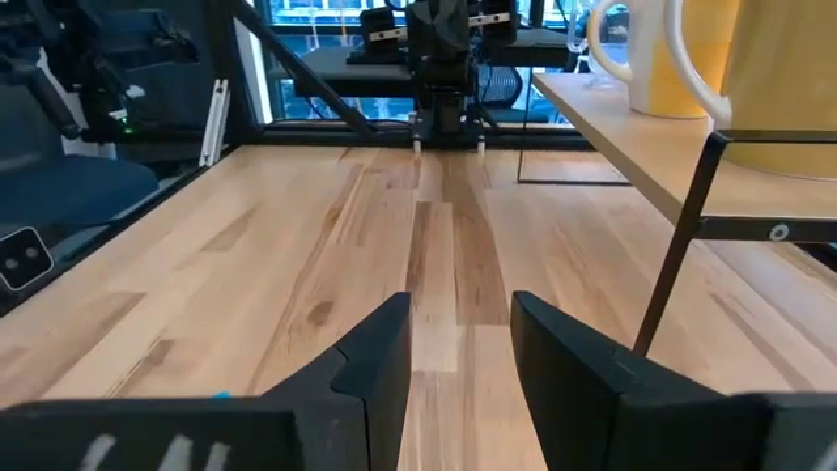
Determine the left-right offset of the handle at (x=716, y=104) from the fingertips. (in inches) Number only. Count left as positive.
-6
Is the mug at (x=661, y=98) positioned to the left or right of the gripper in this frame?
right
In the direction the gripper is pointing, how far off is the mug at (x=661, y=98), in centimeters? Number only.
24
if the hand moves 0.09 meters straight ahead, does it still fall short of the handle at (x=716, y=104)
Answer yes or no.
yes
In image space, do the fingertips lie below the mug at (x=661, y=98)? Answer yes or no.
yes
